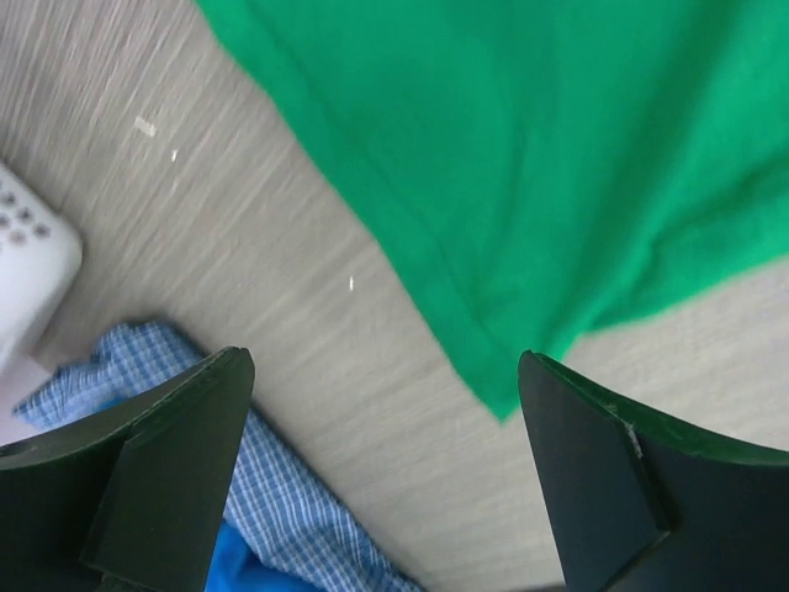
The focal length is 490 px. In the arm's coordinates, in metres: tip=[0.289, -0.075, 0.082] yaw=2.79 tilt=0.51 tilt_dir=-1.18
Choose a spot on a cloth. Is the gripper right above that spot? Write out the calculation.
Cloth: pixel (560, 167)
Spot straight below the gripper: (442, 268)
Error right in the picture ≈ 0.040 m
Error up in the picture ≈ 0.047 m
Picture right, in the arm's axes = (cos(yaw), sin(yaw)) = (cos(2.79), sin(2.79)) = (-0.939, 0.344)
Picture up, in the arm's axes = (-sin(yaw), cos(yaw)) = (-0.344, -0.939)
Move = error right · picture right + error up · picture up = 0.040 · (-0.939, 0.344) + 0.047 · (-0.344, -0.939) = (-0.054, -0.030) m
New position = tip + move = (0.289, -0.075) + (-0.054, -0.030) = (0.235, -0.105) m
Distance to move = √((-0.054)² + (-0.030)²) = 0.062 m
Lined up (within 0.02 m)? 0.062 ≥ 0.02, so no
